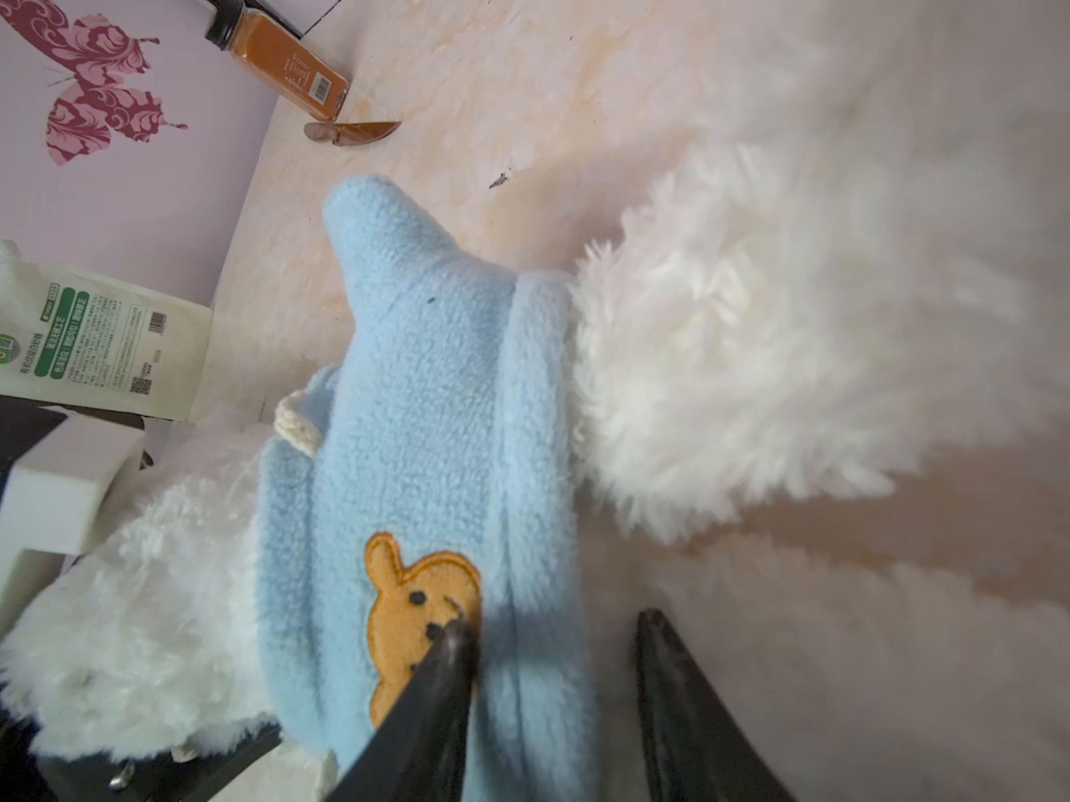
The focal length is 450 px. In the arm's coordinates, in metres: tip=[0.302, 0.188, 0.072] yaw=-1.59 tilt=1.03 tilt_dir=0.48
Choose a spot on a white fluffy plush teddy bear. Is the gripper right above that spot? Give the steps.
White fluffy plush teddy bear: pixel (760, 363)
Where the gripper would land: (547, 637)
Error right in the image ≈ 0.054 m
Error up in the image ≈ 0.038 m
Image right, in the arm's axes = (cos(yaw), sin(yaw)) = (cos(-1.59), sin(-1.59)) = (-0.019, -1.000)
Image up, in the arm's axes = (-sin(yaw), cos(yaw)) = (1.000, -0.019)
Move = error right × image right + error up × image up = 0.054 × (-0.019, -1.000) + 0.038 × (1.000, -0.019) = (0.037, -0.055) m
New position = tip + move = (0.302, 0.188) + (0.037, -0.055) = (0.339, 0.133) m
Distance to move = √(0.037² + (-0.055)²) = 0.066 m
Lined up (within 0.02 m)? 0.066 ≥ 0.02, so no
